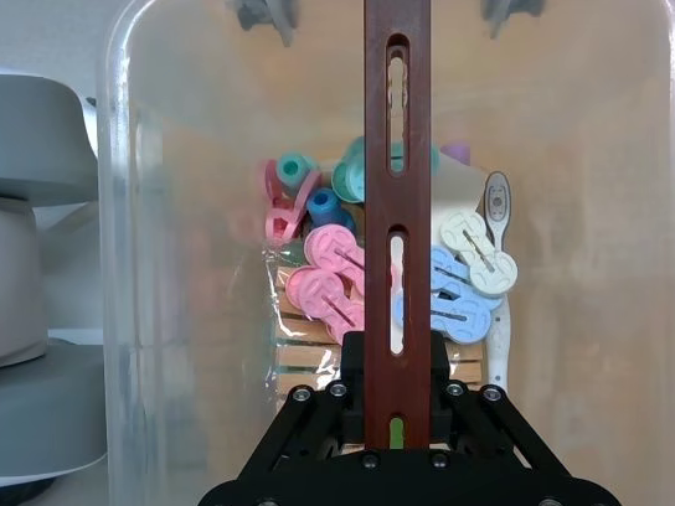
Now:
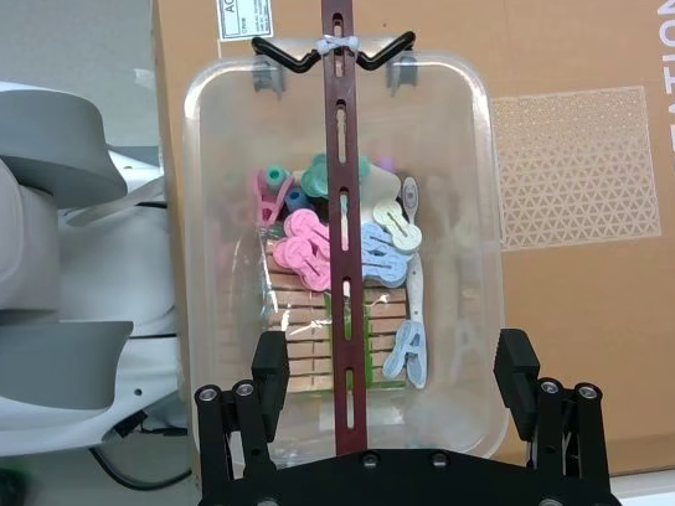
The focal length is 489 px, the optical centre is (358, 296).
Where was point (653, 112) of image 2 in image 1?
out of view
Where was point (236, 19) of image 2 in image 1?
out of view
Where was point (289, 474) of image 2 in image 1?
on the gripper
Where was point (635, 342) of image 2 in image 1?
out of view
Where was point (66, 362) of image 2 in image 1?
[44, 422]
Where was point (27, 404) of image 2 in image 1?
out of view
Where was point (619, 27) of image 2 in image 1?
out of view
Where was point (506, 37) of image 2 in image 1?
out of view
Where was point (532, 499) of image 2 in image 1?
on the gripper
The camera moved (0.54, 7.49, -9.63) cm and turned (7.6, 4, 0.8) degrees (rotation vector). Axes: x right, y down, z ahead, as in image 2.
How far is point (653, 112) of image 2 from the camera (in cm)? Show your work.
In image 1: out of view, so can't triangulate
Depth by eye ~ 46.3 cm
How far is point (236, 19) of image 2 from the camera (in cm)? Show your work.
In image 1: out of view, so can't triangulate
Depth by eye ~ 45.3 cm
